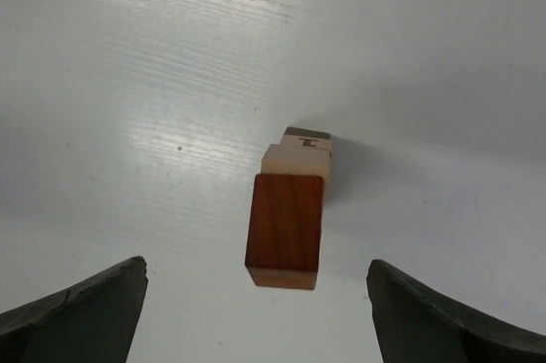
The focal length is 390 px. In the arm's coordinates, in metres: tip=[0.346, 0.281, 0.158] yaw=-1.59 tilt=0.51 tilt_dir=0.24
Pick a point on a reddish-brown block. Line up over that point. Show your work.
Reddish-brown block: at (286, 207)
Spot straight below the gripper: (261, 252)
Offset right in the image ≈ 0.009 m
Offset up in the image ≈ 0.015 m
Image right, in the arm's axes = (cos(yaw), sin(yaw)) = (cos(-1.59), sin(-1.59)) = (-0.019, -1.000)
Image up, in the arm's axes = (-sin(yaw), cos(yaw)) = (1.000, -0.019)
Move = offset right * image right + offset up * image up = 0.009 * (-0.019, -1.000) + 0.015 * (1.000, -0.019) = (0.015, -0.009) m
Goal = tip + move = (0.346, 0.281) + (0.015, -0.009) = (0.361, 0.272) m
Length of the move = sqrt(0.015^2 + (-0.009)^2) = 0.017 m
Lined up already (within 0.02 m)? 0.017 < 0.02, so yes
